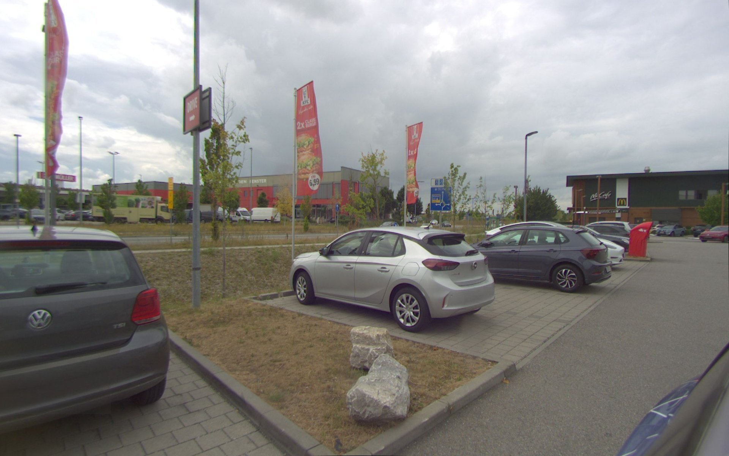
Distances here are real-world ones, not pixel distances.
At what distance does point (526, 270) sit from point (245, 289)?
9.61 metres

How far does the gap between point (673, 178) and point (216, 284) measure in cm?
7164

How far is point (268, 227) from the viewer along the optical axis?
1854 inches

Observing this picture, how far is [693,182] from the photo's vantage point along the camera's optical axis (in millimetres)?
58065

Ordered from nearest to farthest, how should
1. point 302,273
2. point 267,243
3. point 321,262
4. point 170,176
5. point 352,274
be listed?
point 352,274 → point 321,262 → point 302,273 → point 170,176 → point 267,243

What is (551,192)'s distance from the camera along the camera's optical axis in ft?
177

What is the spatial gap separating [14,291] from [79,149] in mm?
44272

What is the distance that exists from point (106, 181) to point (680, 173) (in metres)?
78.9

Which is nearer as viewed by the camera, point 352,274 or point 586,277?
point 352,274

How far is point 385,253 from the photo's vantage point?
5842 mm

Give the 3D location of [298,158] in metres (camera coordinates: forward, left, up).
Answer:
(14.71, 2.39, 2.45)

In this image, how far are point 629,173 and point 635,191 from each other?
3.48 metres

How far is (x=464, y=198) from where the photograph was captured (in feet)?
72.6

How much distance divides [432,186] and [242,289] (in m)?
31.1

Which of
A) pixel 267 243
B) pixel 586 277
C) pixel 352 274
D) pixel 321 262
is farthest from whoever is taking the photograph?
pixel 267 243

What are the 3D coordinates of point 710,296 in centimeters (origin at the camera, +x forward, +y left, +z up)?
(774, -721, -143)

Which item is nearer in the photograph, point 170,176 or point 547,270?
point 547,270

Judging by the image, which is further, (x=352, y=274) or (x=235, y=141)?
(x=235, y=141)

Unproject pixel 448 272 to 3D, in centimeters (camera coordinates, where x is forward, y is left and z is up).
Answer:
(515, -122, -64)

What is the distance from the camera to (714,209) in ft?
135

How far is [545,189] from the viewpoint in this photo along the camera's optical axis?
5478 cm

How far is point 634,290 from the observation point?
27.2ft

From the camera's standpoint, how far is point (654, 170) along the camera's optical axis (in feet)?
193
